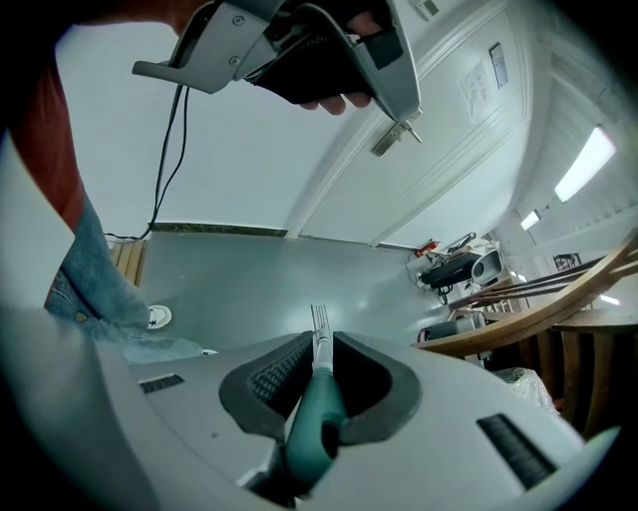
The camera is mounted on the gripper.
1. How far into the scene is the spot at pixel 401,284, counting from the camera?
2025 mm
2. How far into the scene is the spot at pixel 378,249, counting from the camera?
2148 mm
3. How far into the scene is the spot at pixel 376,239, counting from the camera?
1955 mm
